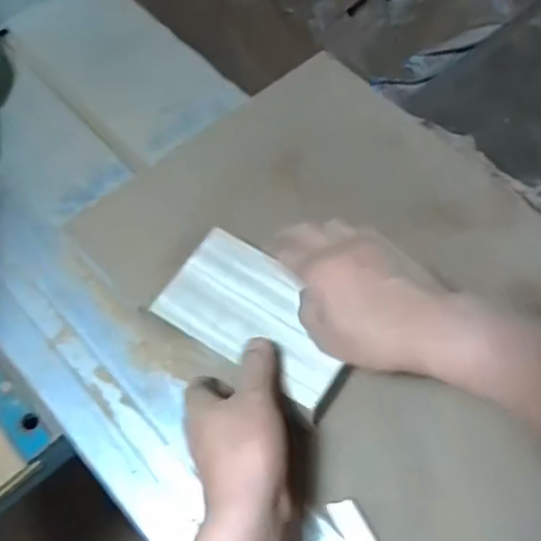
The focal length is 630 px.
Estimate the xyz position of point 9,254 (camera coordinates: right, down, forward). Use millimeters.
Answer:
(-261, -16, 633)

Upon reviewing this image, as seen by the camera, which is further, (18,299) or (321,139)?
(321,139)

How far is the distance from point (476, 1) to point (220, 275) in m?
1.441

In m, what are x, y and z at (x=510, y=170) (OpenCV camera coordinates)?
(0.252, -0.104, 0.684)

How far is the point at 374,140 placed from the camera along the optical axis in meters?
0.693

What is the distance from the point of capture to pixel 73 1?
32.13 inches

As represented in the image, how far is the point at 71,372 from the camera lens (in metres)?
0.575

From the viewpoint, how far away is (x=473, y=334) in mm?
370

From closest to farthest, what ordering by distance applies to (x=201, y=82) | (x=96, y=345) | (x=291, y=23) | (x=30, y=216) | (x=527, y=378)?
(x=527, y=378), (x=96, y=345), (x=30, y=216), (x=201, y=82), (x=291, y=23)

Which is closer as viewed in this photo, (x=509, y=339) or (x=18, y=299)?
(x=509, y=339)

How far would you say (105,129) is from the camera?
72.0 centimetres

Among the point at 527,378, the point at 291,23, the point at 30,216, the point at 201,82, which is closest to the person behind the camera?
the point at 527,378

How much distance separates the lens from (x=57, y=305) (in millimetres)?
608

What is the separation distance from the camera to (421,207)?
0.656m

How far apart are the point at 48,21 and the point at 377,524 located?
69.6 cm

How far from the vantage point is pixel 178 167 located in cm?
70.0

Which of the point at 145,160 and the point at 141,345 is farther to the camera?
the point at 145,160

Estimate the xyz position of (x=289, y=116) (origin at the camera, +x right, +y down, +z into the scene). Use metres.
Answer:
(0.021, -0.168, 0.715)

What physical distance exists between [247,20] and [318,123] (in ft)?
5.070

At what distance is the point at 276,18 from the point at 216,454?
190.7cm

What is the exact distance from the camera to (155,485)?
1.731 ft

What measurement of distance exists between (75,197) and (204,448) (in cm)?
36.6

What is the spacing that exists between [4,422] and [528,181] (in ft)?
1.853
